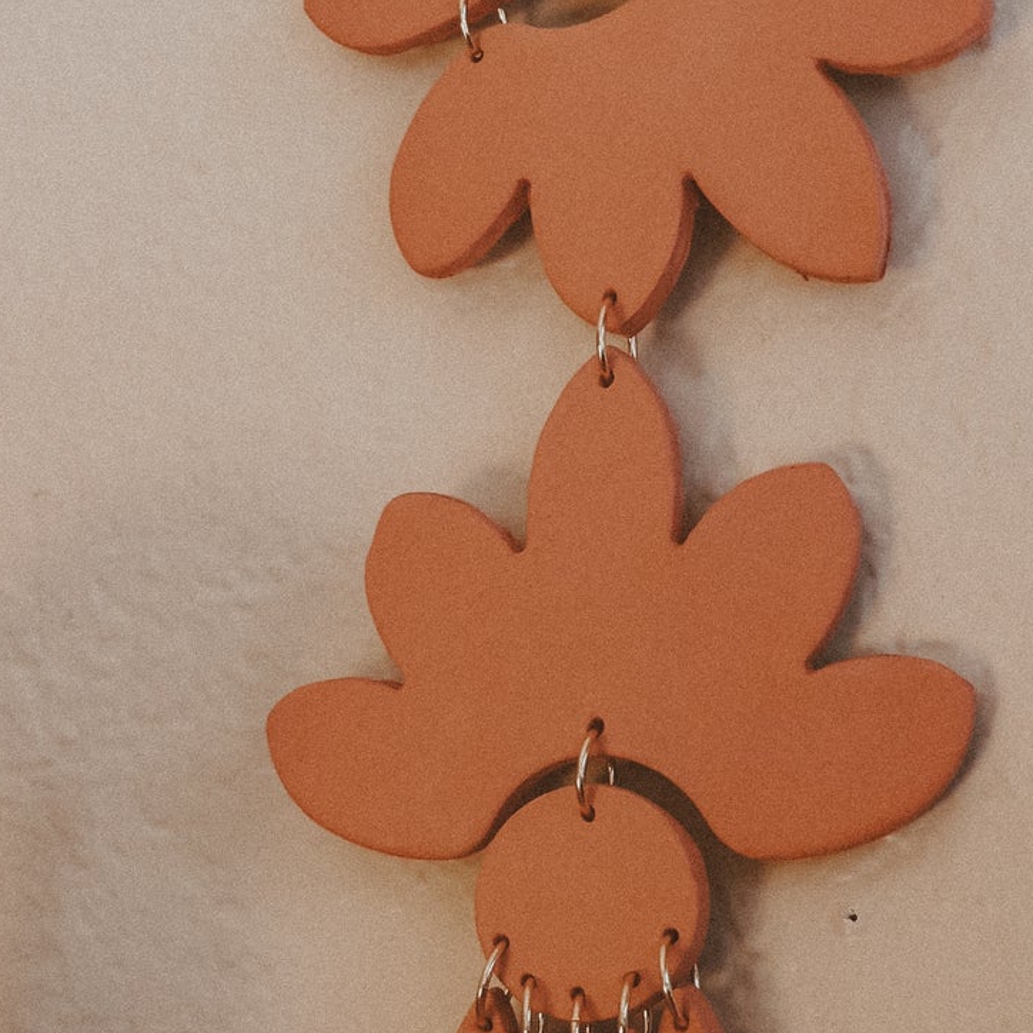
Estimate the distance that separates the round clay disc at (x=589, y=898) and the clay leaf shape at (x=624, y=657). 1.6 in
How wide must the gripper open to fit around the round clay disc at (x=589, y=898)? 1.5 in
How long do you think the clay leaf shape at (x=624, y=657) is? 4.4 in
